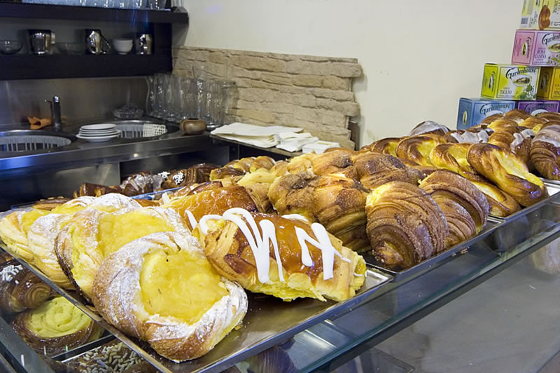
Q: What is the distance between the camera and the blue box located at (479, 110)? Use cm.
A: I'd say 152.3 cm.
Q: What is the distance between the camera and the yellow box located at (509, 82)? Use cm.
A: I'd say 152.3 cm.
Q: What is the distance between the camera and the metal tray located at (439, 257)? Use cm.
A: I'd say 92.9 cm.
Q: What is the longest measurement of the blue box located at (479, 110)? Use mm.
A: That's around 114 mm.
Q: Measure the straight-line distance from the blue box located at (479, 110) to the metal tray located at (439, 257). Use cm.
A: It comes to 66.6 cm.
